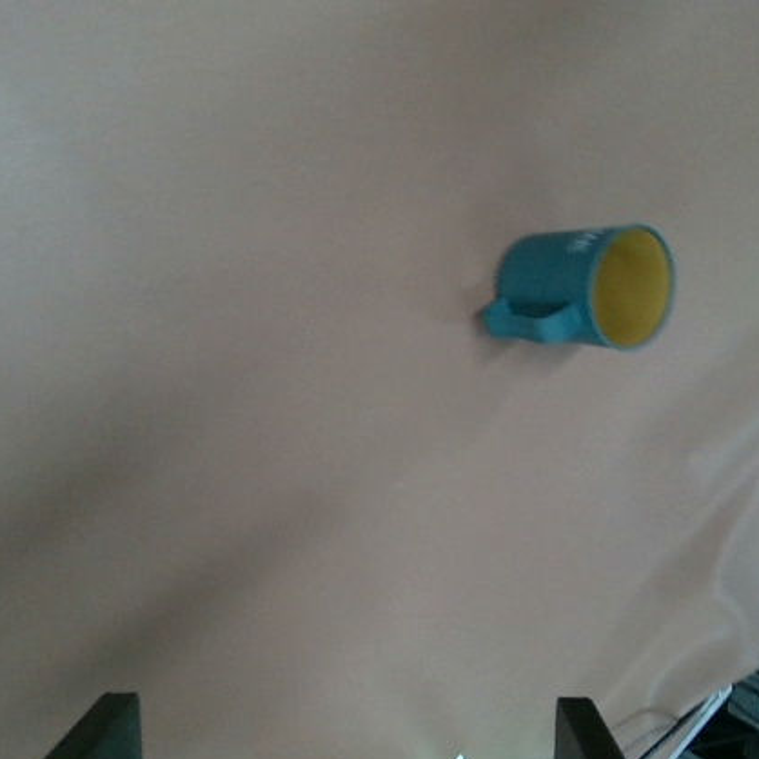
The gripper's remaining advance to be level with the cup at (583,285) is 28.1cm.
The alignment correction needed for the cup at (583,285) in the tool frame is 12.6cm to the right and 13.5cm up.
